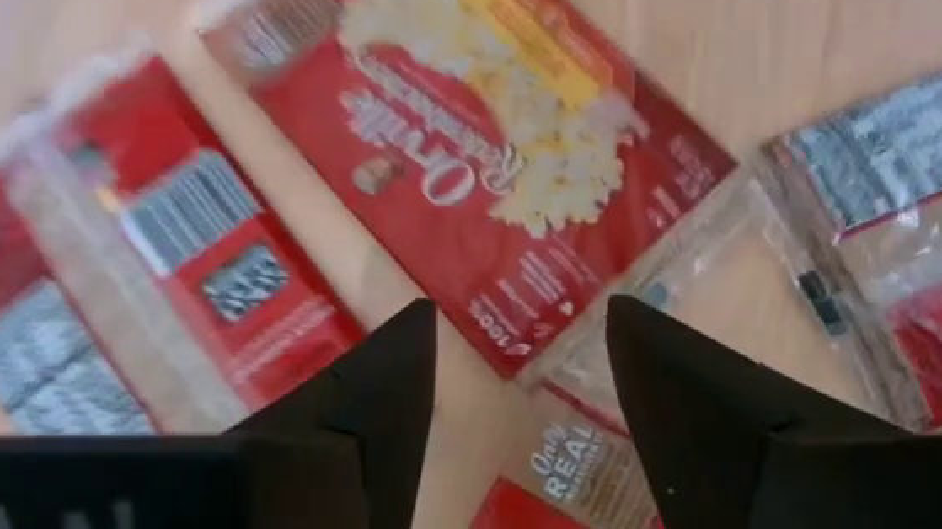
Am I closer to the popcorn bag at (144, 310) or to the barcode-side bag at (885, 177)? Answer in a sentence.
Looking at the popcorn bag at (144, 310) and the barcode-side bag at (885, 177), the one closer to the robot's fingers is the popcorn bag.
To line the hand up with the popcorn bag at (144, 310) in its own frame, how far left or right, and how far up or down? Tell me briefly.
You'd move 0.114 m to the left and 0.027 m down.
